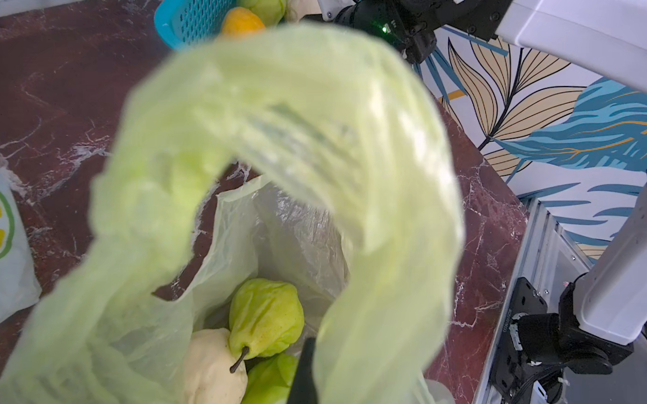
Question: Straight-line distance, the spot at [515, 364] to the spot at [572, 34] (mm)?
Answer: My estimate is 454 millimeters.

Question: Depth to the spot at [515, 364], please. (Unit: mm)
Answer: Its depth is about 498 millimeters.

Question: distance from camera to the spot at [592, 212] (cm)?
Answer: I'd estimate 67.1 centimeters.

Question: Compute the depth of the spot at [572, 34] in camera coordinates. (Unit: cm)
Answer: The spot at [572, 34] sits about 22.0 centimeters away.

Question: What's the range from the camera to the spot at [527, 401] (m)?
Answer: Estimated at 0.493 meters.

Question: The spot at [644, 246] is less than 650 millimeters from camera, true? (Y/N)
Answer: Y.

